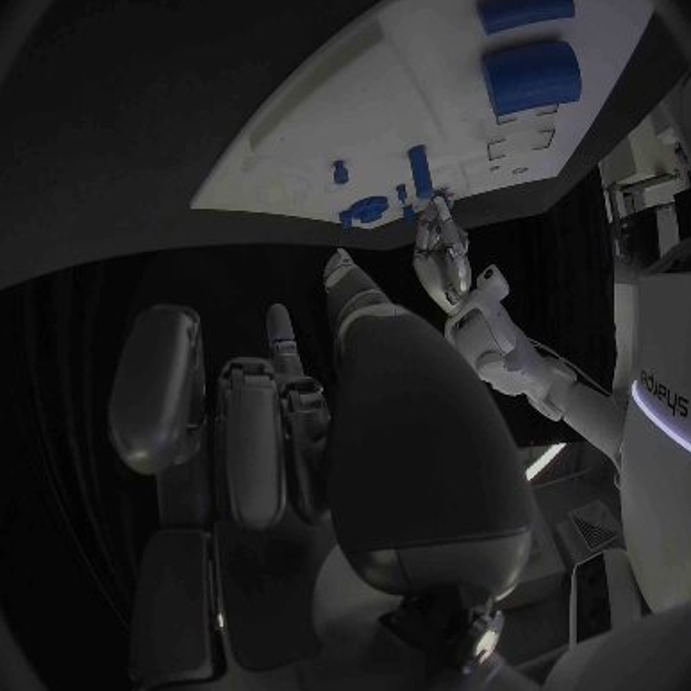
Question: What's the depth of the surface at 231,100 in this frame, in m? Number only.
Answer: 0.11

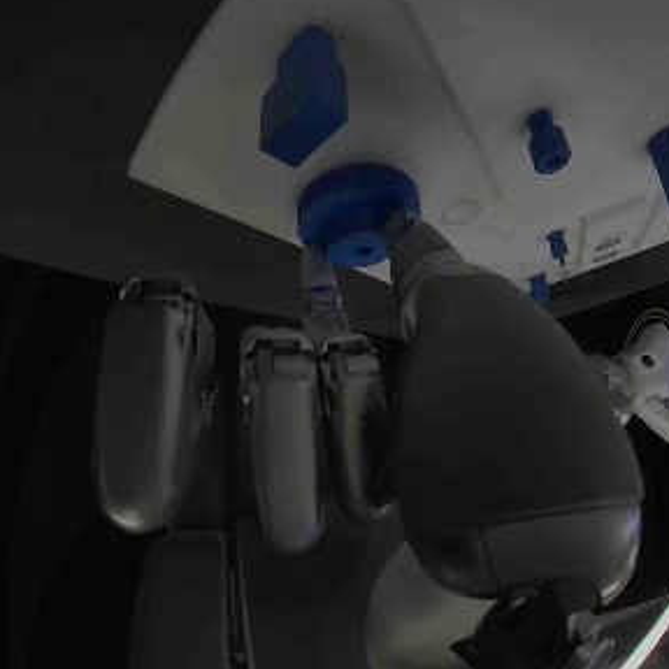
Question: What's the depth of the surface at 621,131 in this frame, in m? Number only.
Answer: 0.08

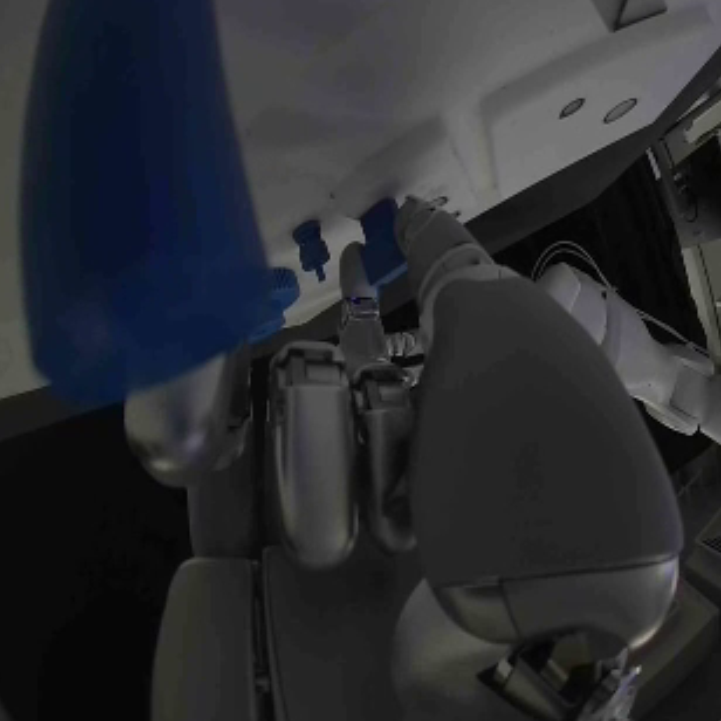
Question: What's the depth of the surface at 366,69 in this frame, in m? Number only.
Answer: 0.07

